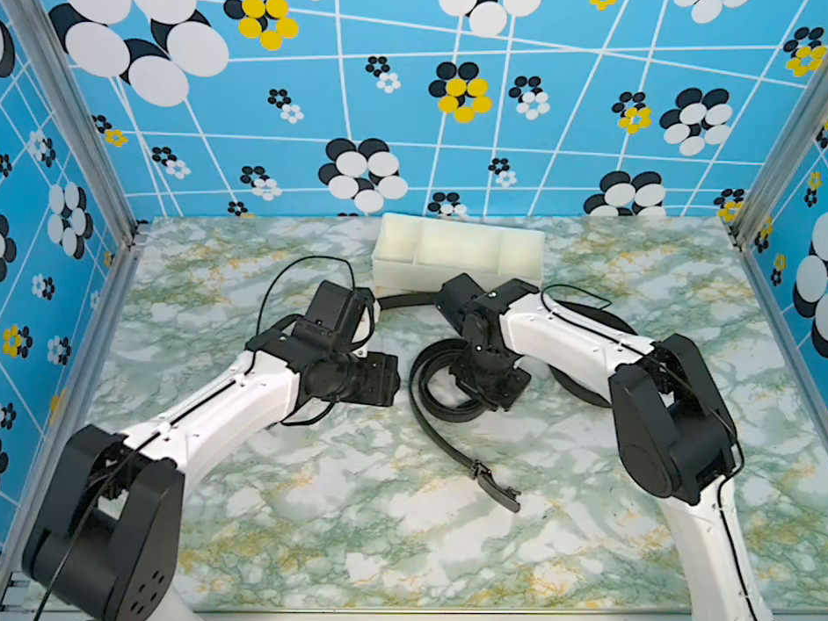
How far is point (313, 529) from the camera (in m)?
0.88
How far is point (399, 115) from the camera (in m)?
1.09
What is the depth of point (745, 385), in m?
1.01
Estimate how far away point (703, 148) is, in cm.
112.6
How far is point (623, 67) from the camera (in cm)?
101.2
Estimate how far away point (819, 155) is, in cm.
105.4
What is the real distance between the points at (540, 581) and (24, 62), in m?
1.02
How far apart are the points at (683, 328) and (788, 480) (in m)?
0.27
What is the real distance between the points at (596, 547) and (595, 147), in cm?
66.1
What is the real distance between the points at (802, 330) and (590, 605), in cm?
62.7
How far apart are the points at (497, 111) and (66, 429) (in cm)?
86.0
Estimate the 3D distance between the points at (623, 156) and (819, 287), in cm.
38.2
